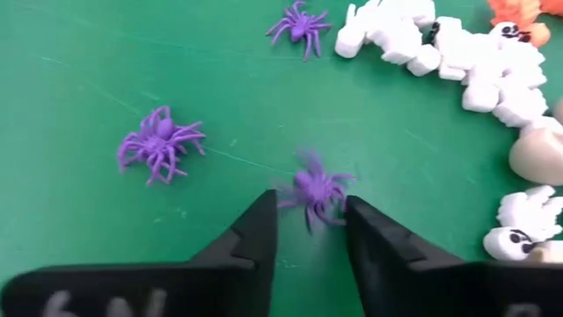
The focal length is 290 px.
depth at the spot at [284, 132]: 4.8 inches
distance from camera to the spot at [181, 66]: 5.1 inches
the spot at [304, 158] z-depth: 4.7 inches
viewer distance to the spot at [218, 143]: 4.7 inches
